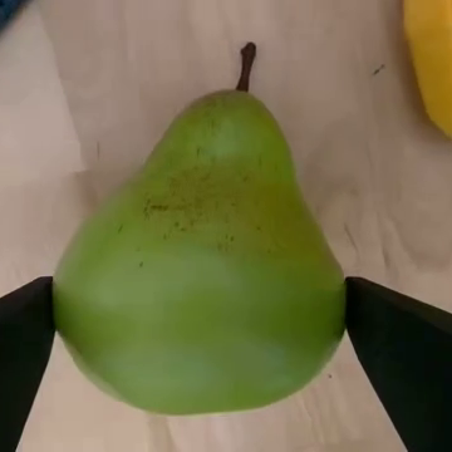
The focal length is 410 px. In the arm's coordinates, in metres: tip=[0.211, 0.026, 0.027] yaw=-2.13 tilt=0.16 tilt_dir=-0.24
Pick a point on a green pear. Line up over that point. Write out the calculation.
Green pear: at (201, 281)
Going straight down, the gripper lands at: (204, 300)
Gap right in the picture ≈ -0.002 m
Gap up in the picture ≈ 0.013 m
Picture right, in the arm's axes = (cos(yaw), sin(yaw)) = (cos(-2.13), sin(-2.13)) = (-0.531, -0.848)
Picture up, in the arm's axes = (-sin(yaw), cos(yaw)) = (0.848, -0.531)
Move = gap right * picture right + gap up * picture up = -0.002 * (-0.531, -0.848) + 0.013 * (0.848, -0.531) = (0.012, -0.005) m
Goal = tip + move = (0.211, 0.026) + (0.012, -0.005) = (0.223, 0.021) m
Length of the move = sqrt(0.012^2 + (-0.005)^2) = 0.013 m
Lined up before moving (within 0.02 m)? 0.013 < 0.02, so yes
